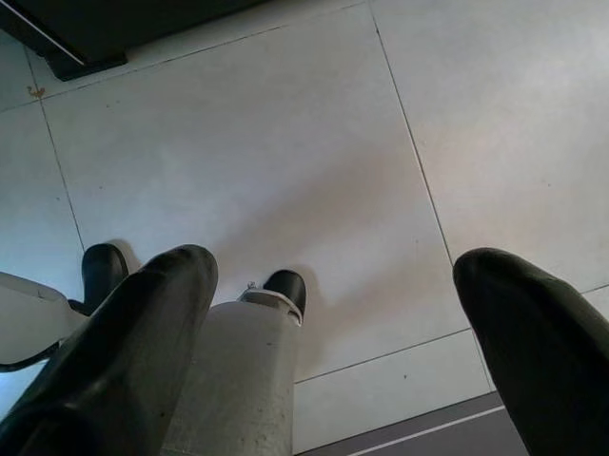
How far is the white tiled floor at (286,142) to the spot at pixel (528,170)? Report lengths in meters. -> That's roughly 0.389 m.
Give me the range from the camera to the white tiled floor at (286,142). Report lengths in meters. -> Looks like 0.613 m.
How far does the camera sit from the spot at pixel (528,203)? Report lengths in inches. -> Maybe 24.2 in.
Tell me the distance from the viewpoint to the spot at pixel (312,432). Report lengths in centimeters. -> It's 62.4 cm away.
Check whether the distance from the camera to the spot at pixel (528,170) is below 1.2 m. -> Yes
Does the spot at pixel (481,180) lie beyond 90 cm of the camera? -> No
